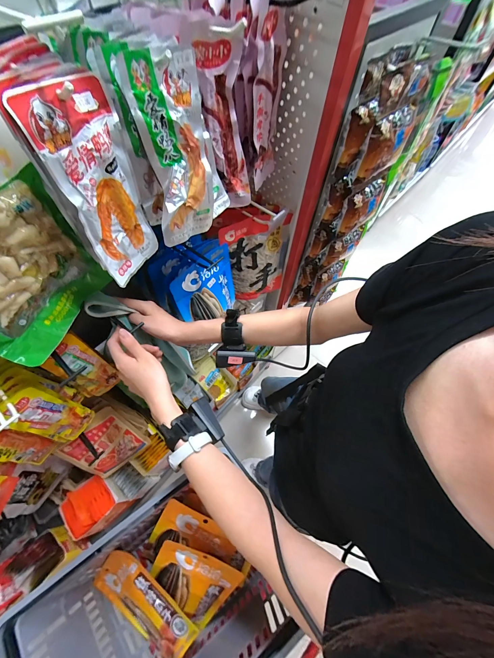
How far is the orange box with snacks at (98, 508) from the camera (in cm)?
81.3
